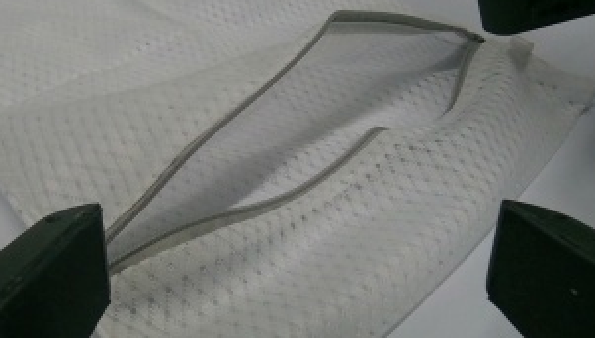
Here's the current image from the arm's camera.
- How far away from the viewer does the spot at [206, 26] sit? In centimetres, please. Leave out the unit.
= 27.2
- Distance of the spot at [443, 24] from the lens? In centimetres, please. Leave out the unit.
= 30.1
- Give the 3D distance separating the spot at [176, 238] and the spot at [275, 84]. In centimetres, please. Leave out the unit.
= 11.3
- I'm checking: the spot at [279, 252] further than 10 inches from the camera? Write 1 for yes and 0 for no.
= 0
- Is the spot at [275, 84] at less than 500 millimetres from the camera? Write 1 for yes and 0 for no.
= 1
